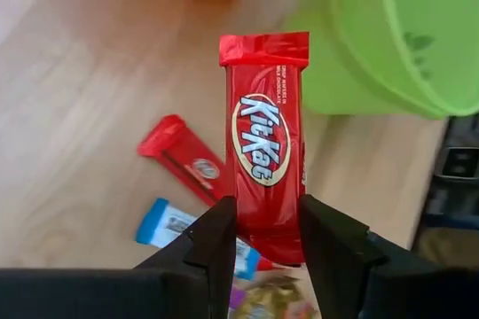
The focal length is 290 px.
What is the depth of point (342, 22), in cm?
16.9
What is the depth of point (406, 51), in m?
0.152
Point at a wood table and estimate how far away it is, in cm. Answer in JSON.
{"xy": [58, 133], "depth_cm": 17.6}
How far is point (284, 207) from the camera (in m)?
0.102
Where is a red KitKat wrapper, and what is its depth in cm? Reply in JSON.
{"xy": [264, 141], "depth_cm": 10.4}
